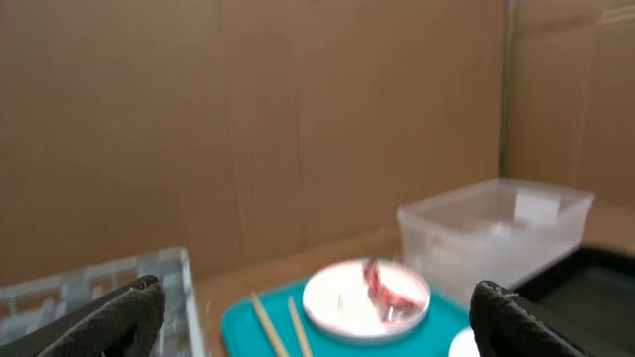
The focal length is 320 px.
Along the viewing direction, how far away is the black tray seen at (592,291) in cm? 47.8
